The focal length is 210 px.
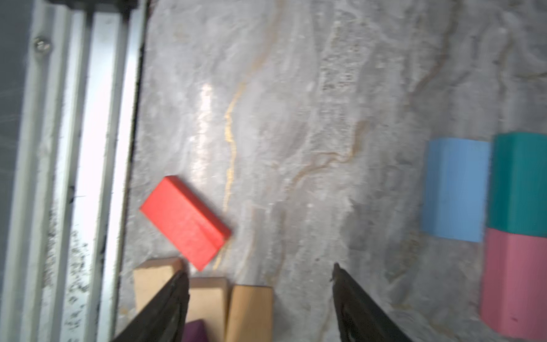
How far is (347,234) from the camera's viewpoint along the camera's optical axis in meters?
0.154

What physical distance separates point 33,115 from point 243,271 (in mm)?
194

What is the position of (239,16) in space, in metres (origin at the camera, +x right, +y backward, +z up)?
(-0.025, -0.148, 0.107)

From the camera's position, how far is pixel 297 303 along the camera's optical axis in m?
0.154

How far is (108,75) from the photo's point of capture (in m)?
0.148

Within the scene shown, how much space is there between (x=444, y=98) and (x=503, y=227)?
0.086 metres

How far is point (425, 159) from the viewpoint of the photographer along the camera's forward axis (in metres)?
0.153

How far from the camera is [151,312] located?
6.8cm

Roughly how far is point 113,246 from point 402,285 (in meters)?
0.212

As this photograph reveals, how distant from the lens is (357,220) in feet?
0.504

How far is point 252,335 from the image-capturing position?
138 mm

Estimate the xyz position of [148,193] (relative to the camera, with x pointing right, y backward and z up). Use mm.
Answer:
(-94, -150, -15)

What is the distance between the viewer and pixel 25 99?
0.145m

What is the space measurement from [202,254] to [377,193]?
5.11 inches

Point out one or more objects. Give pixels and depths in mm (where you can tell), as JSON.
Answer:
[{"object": "blue block", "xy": [454, 188], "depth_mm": 140}, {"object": "pink block", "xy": [520, 282]}, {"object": "teal block", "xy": [524, 181]}, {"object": "red block", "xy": [185, 220], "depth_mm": 138}]
